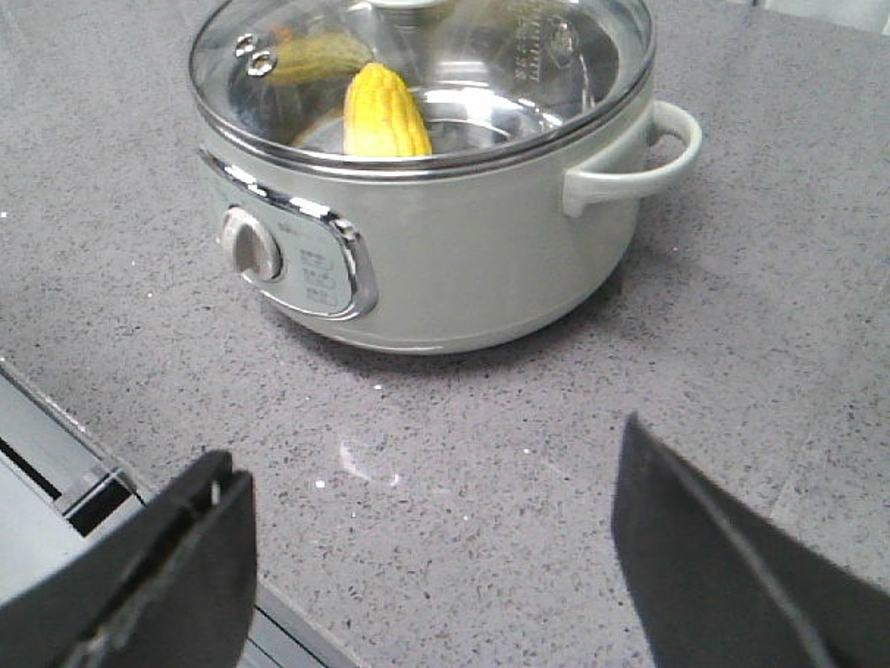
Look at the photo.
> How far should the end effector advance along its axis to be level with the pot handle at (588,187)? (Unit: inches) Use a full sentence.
The remaining forward travel before the fingers are even with the pot handle at (588,187) is 8.4 in.
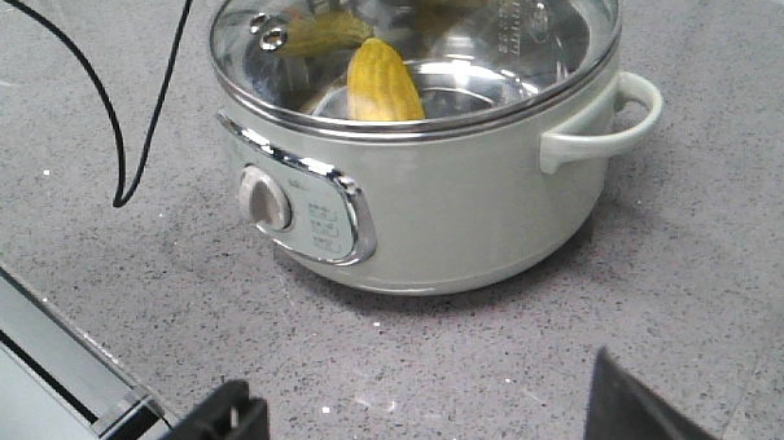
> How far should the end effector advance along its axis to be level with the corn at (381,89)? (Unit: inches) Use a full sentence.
The remaining forward travel before the fingers are even with the corn at (381,89) is 12.5 in.
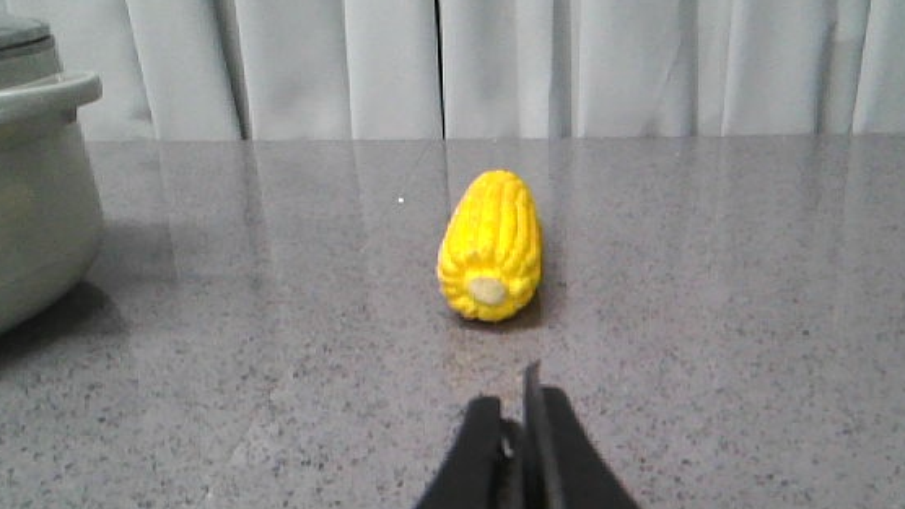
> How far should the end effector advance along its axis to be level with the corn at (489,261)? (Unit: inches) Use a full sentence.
The remaining forward travel before the fingers are even with the corn at (489,261) is 9.9 in.
